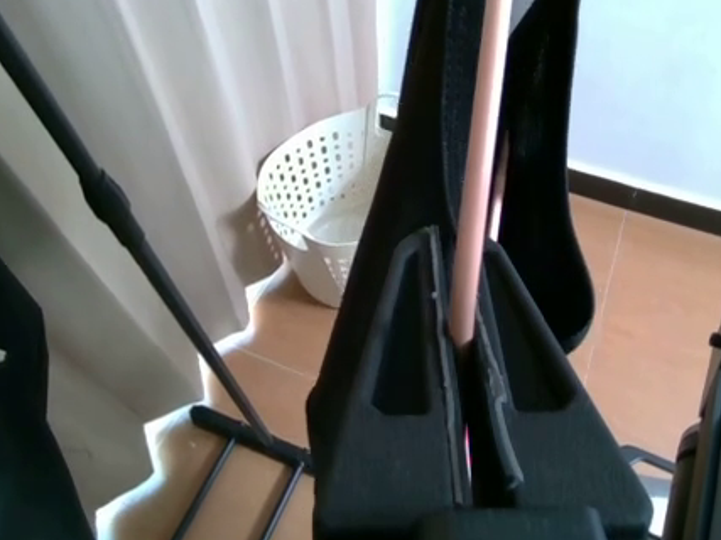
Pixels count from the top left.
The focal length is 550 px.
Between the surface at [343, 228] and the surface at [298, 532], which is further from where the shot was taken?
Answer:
surface at [343, 228]
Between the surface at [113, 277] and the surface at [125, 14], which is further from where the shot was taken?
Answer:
surface at [113, 277]
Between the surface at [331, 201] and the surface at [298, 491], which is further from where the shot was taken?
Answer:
surface at [331, 201]
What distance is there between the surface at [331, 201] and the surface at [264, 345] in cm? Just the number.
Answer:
42.3
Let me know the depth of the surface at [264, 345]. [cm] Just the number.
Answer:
139.3
